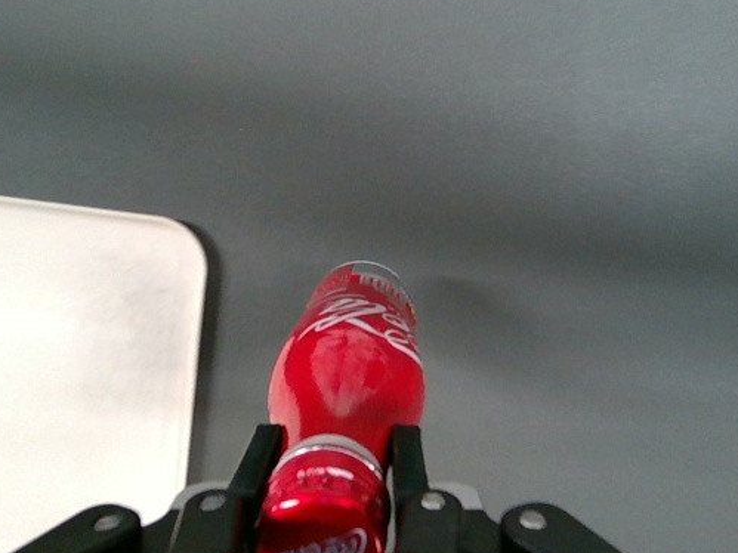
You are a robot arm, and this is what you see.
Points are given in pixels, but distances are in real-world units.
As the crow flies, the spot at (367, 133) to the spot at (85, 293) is 0.222 meters.
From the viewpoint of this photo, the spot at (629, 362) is 0.390 meters away.
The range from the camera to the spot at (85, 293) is 0.389 meters.
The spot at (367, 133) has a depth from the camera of 0.375 meters.
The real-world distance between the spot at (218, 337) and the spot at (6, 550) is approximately 0.222 meters.
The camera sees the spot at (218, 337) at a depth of 0.391 meters.
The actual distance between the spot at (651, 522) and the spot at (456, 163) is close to 0.286 meters.
